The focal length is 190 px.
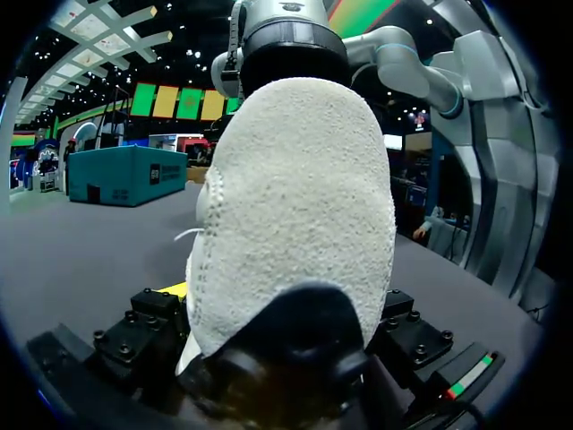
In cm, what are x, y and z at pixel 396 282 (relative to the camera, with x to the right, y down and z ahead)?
(12.9, 7.6, 17.2)

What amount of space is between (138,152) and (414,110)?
5.23 metres

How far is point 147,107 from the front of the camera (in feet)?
12.33

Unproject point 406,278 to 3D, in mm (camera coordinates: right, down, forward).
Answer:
(151, 76, 182)

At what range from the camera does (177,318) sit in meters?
0.06

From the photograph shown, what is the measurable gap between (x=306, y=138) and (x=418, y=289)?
8.05 inches

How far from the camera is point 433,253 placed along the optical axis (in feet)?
0.86

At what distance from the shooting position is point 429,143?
2.99 meters

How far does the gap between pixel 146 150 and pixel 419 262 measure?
0.60 m

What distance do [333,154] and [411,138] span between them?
4.97 metres

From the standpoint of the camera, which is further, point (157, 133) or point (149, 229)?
point (157, 133)

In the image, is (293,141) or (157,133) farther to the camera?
(157,133)

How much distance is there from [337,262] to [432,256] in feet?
1.07

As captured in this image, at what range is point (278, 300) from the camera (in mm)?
46

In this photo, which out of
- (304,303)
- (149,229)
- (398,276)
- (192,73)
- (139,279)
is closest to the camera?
(304,303)

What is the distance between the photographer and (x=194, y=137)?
4.41 metres

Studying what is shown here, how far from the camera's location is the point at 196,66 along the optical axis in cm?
370.3

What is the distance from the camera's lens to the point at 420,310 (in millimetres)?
121

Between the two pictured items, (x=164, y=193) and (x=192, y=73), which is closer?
(x=164, y=193)

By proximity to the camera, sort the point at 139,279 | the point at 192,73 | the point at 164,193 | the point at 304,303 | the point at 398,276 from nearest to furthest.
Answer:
1. the point at 304,303
2. the point at 139,279
3. the point at 398,276
4. the point at 164,193
5. the point at 192,73

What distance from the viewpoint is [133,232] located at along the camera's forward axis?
219 millimetres

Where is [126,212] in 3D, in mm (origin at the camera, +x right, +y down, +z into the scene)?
(-319, -4, 299)

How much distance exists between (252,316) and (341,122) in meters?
0.07
